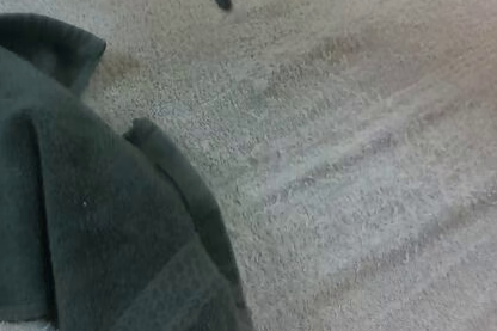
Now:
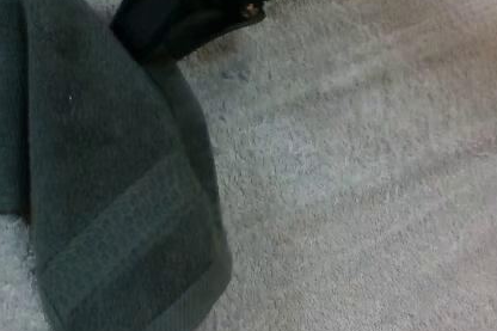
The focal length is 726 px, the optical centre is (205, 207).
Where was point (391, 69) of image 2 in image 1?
[395, 132]
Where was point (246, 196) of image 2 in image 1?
[267, 273]
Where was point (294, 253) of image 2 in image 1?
[321, 325]
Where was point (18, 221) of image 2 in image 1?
[47, 326]
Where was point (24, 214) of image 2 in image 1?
[52, 318]
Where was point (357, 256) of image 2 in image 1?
[385, 320]
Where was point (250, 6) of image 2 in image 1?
moved
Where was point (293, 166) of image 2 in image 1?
[311, 240]
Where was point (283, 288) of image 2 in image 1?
out of view
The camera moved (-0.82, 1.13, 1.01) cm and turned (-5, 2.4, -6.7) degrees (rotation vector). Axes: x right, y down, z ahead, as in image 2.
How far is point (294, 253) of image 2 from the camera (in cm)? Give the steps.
Same point in image 1: (321, 325)
Lens distortion: small
With the camera's turn undone = (321, 325) rotated by (5, -2.4, 6.7) degrees = (278, 271)
Shift in y = 271 − 253 = 18 px
Pixels from centre = 271 − 207 = 64 px
Depth = (focal length × move down − pixels from centre × move ahead) / shift = (726 × 1.13 − 64 × 1.01) / 18 = (820.38 − 64.64) / 18 = 755.74 / 18 = 42.0 cm
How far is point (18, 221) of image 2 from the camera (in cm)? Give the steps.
Same point in image 1: (47, 326)
Lens distortion: small
With the camera's turn undone = (47, 326) rotated by (5, -2.4, 6.7) degrees = (7, 242)
Shift in y = 242 − 221 = 21 px
Pixels from centre = 242 − 207 = 35 px
Depth = (focal length × move down − pixels from centre × move ahead) / shift = (726 × 1.13 − 35 × 1.01) / 21 = (820.38 − 35.35) / 21 = 785.03 / 21 = 37.4 cm
